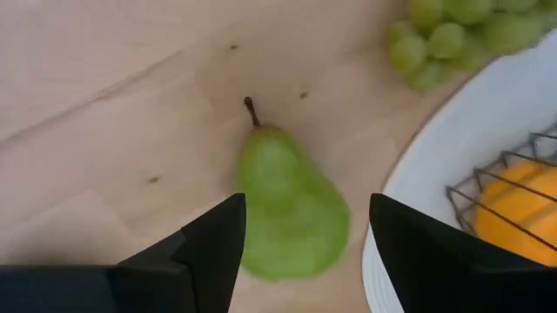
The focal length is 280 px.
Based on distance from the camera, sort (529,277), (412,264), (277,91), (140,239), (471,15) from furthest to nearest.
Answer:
(140,239) > (277,91) > (471,15) > (412,264) > (529,277)

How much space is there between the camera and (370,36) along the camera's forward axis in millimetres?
167

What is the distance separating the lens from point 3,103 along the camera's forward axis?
5.86 inches

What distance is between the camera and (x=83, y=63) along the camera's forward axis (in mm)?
148

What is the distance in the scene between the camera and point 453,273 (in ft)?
0.199

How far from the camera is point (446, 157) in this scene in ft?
0.689

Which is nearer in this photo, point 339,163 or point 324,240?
point 324,240

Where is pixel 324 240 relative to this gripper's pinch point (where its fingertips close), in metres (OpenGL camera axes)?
(0.013, -0.025, -0.042)

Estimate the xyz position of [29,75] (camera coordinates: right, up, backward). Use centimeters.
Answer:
(-13.2, 4.4, -14.6)

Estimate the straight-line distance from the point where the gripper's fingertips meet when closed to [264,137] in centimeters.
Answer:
6.1

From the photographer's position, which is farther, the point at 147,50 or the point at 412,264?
the point at 147,50

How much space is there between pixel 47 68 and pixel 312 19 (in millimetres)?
144

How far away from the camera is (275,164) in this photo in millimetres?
152

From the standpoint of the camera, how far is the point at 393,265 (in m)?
0.087

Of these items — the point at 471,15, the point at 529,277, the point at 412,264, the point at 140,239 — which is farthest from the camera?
the point at 140,239

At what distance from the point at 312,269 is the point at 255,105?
10.1 centimetres

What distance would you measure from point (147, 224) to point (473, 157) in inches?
9.66

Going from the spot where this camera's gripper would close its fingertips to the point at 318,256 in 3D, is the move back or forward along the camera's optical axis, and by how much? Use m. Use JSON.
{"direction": "forward", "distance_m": 0.043}

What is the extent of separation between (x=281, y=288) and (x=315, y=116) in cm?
15.0

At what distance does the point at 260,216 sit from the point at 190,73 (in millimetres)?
89

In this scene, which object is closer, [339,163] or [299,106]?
[299,106]

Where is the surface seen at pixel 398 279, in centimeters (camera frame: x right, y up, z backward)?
(3.6, -3.7, -8.5)

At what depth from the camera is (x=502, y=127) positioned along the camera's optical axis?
208 millimetres

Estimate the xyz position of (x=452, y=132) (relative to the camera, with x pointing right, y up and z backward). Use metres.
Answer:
(0.124, 0.019, -0.202)

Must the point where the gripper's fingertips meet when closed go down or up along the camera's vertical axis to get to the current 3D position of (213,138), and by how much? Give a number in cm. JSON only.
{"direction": "up", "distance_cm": 3.2}

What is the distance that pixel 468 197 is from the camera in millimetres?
218

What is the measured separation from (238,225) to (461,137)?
7.43 inches
